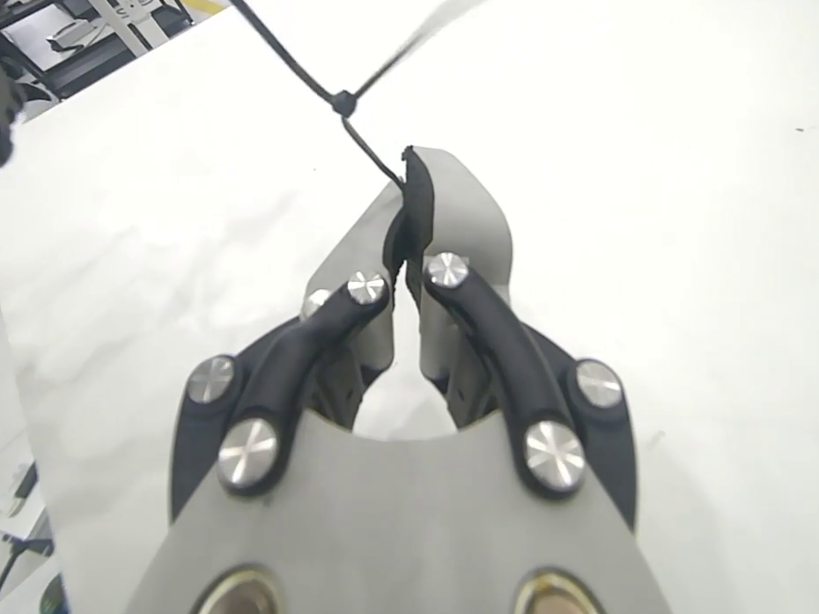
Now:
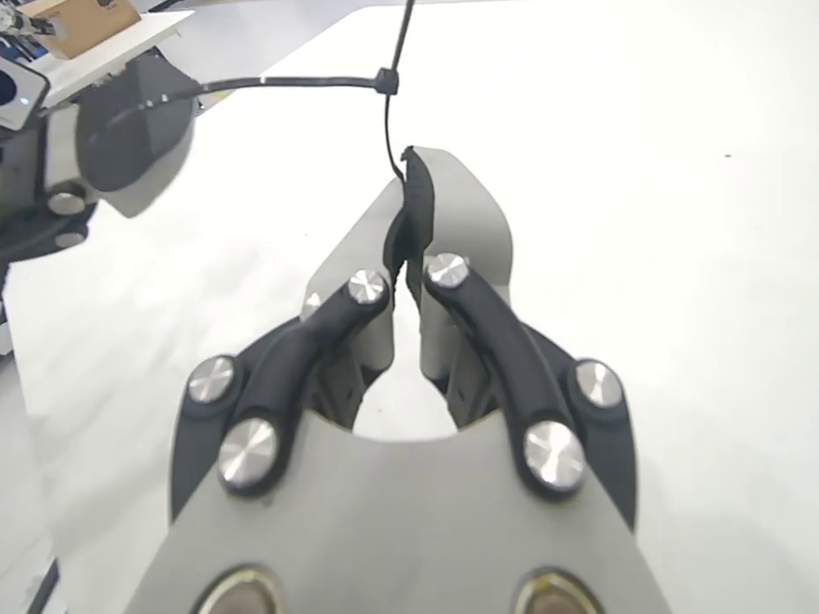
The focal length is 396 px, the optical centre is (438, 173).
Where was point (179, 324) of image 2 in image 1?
[174, 265]
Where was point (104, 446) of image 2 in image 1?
[92, 388]
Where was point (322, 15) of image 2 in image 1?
out of view
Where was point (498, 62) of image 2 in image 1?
[542, 9]
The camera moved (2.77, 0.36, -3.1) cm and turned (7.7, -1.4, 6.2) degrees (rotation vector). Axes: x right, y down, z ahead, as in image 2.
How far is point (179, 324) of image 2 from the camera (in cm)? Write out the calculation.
Same point in image 1: (174, 265)
Lens distortion: small
With the camera's turn undone = (174, 265) rotated by (-7.7, 1.4, -6.2) degrees = (191, 350)
Parallax in y = 350 − 324 = 26 px
Pixels from centre = 350 − 173 = 177 px
Depth = (focal length × move down − pixels from centre × move ahead) / parallax = (396 × 0.36 − 177 × (-3.1)) / 26 = (142.56 − (-548.7)) / 26 = 691.26 / 26 = 26.6 cm
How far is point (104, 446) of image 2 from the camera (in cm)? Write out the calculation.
Same point in image 1: (92, 388)
Lens distortion: small
With the camera's turn undone = (92, 388) rotated by (-7.7, 1.4, -6.2) degrees = (107, 497)
Parallax in y = 497 − 446 = 51 px
Pixels from centre = 497 − 173 = 324 px
Depth = (focal length × move down − pixels from centre × move ahead) / parallax = (396 × 0.36 − 324 × (-3.1)) / 51 = (142.56 − (-1004.4)) / 51 = 1146.96 / 51 = 22.5 cm
